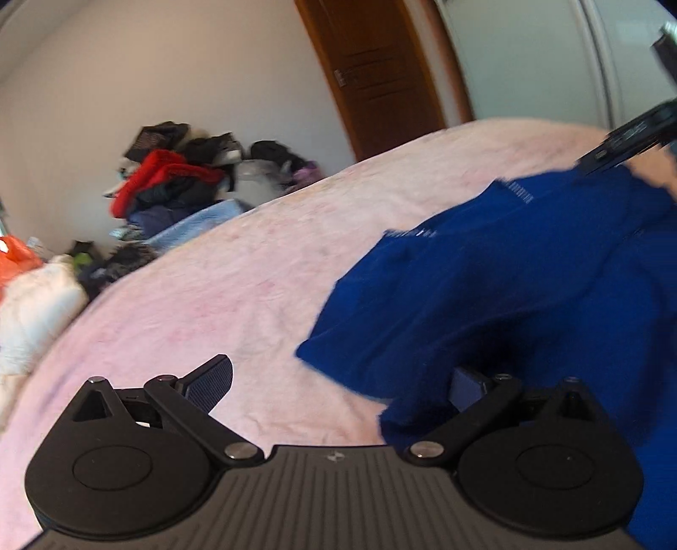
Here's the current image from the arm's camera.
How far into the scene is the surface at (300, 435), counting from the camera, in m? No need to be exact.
Roughly 0.18 m.
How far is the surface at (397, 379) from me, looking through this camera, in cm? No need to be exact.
About 17 cm from the camera.
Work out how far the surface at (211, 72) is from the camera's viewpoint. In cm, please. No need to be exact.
The surface at (211, 72) sits about 183 cm away.
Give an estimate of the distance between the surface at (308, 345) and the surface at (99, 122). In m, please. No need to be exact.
Roughly 2.67 m.
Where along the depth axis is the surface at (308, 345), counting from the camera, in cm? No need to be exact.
The camera is 23 cm from the surface at (308, 345).
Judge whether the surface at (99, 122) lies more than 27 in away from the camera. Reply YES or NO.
YES.
